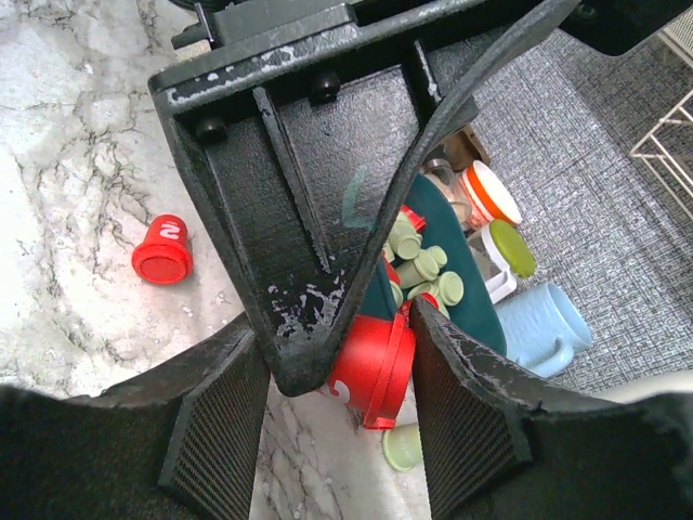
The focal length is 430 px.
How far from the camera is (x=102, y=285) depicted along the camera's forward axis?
25.9 cm

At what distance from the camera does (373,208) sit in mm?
108

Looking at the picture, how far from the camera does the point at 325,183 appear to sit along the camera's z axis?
0.108 metres

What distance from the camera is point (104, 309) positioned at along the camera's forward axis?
0.827 feet

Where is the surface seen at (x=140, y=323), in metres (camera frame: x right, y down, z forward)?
(-0.129, 0.038, 0.262)

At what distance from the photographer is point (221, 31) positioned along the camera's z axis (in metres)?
0.105

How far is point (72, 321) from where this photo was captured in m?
0.237

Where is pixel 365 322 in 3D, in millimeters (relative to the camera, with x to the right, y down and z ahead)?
(5, 19, 135)

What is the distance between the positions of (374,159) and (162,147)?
0.986 feet

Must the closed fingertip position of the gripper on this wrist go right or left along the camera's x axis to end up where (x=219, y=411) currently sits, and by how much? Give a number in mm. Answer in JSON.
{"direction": "left", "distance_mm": 21}

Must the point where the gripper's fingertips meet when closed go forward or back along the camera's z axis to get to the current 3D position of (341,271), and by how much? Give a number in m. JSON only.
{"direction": "back", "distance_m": 0.039}

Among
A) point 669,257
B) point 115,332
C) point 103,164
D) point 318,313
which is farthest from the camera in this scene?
point 669,257

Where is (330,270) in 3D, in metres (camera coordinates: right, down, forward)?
(-0.005, 0.002, 0.110)

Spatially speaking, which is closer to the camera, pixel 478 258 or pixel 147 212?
pixel 147 212

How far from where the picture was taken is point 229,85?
0.305 ft

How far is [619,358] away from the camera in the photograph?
545mm

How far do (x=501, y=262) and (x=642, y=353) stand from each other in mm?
214

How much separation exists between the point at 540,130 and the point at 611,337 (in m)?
0.334

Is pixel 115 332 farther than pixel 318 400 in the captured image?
No

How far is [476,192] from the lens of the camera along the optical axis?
0.608m

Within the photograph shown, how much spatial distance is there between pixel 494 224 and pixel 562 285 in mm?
161

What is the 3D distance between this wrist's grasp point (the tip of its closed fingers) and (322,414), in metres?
0.191

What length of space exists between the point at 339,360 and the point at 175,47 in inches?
3.72

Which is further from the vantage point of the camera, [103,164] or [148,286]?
[103,164]

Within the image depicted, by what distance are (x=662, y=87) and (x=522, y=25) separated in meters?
0.624

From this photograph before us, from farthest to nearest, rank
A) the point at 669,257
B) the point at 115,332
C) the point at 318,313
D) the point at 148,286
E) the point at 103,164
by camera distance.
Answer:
the point at 669,257 > the point at 103,164 > the point at 148,286 > the point at 115,332 > the point at 318,313

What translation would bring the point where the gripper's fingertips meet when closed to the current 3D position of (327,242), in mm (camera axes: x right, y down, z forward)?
(0, -23, -39)
